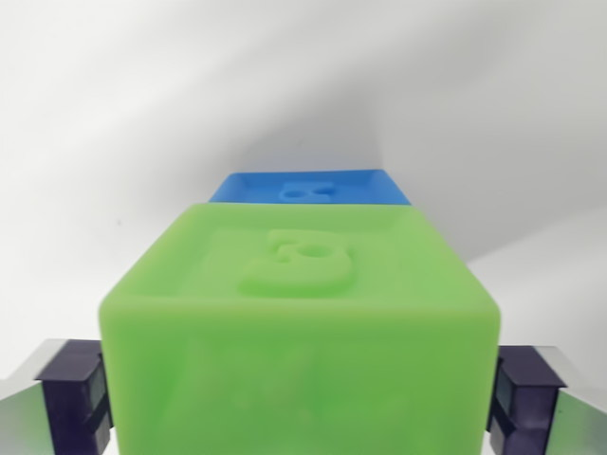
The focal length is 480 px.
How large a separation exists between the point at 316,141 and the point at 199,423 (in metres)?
0.107

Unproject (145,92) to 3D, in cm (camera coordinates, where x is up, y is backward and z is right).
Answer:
(4.4, -15.4, -5.3)

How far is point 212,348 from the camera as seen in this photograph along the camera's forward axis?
2.61 inches

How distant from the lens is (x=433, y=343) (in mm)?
68

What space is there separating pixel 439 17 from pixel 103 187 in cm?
12.1

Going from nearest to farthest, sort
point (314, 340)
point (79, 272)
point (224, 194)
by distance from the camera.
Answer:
1. point (314, 340)
2. point (224, 194)
3. point (79, 272)

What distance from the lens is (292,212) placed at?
0.330 ft

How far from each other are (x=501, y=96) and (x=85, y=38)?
131 millimetres

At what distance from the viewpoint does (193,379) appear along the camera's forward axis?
0.067 meters

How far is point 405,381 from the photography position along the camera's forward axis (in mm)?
69

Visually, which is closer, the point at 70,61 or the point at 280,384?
the point at 280,384

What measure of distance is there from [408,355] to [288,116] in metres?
0.106

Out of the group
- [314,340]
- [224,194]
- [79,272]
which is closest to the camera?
[314,340]

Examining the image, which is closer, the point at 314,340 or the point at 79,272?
the point at 314,340

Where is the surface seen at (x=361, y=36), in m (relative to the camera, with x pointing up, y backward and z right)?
(0.059, -0.148, 0.016)

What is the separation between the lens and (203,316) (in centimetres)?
6.6

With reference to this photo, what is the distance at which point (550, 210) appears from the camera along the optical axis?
16.5 cm

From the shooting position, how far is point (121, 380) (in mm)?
68

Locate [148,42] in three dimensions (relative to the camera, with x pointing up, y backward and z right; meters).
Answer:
(0.058, -0.149, -0.050)

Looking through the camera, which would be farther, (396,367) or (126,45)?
(126,45)

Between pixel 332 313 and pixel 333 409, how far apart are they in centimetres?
1.4

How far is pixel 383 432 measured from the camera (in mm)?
70

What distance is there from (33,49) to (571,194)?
18.0cm
